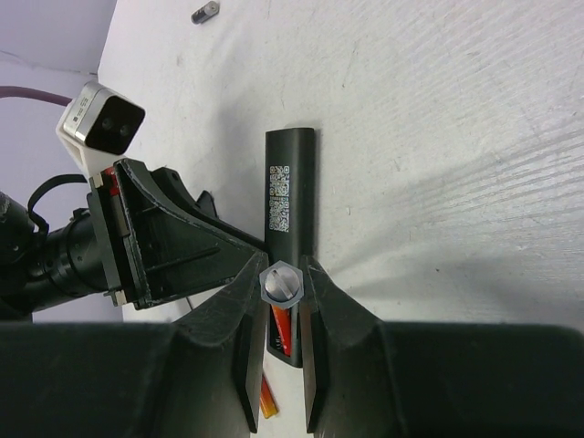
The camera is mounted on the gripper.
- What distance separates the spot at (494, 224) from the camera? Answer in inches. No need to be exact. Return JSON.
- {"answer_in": 5}
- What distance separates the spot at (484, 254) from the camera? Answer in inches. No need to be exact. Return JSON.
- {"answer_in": 5}
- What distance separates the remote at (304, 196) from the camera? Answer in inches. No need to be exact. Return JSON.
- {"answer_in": 8}
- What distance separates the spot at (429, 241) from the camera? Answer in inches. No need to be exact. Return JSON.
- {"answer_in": 6}
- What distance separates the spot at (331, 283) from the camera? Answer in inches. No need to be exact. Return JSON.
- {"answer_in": 4}
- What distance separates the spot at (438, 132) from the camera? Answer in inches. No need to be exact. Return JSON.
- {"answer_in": 6}
